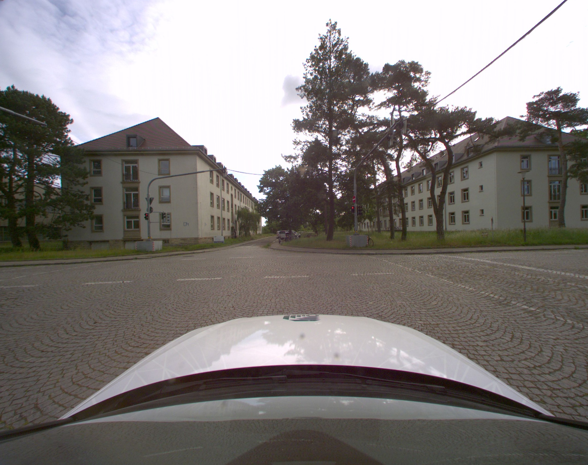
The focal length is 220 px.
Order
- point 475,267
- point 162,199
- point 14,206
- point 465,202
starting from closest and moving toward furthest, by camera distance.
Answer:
1. point 475,267
2. point 14,206
3. point 162,199
4. point 465,202

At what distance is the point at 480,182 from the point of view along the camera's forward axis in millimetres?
32428

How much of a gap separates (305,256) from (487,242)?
46.8 feet

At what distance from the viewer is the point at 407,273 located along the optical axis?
756cm

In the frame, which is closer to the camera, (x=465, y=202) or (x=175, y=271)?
(x=175, y=271)

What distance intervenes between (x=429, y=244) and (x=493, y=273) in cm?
987

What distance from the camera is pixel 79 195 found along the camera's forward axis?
25278 mm

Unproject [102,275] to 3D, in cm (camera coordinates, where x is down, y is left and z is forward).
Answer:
(173, 771, 865)

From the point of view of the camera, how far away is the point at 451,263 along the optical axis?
9.33m

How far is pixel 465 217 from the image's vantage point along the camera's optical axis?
35617 millimetres

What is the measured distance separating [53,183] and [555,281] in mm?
43817

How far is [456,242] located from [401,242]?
15.1 feet

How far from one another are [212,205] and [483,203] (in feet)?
132

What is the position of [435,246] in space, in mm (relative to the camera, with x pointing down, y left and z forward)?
(1072, -10130, 16195)

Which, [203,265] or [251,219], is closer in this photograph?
[203,265]

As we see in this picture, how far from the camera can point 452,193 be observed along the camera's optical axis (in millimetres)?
38650

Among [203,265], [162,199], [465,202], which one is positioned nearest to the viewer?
[203,265]

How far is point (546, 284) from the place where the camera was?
19.1ft

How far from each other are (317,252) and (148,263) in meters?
10.7

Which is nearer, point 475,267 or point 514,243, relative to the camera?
point 475,267

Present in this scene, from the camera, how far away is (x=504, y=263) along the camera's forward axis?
9.38 metres

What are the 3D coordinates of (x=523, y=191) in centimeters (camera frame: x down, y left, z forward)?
(-527, -3069, 2991)

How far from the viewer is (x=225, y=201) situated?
134ft
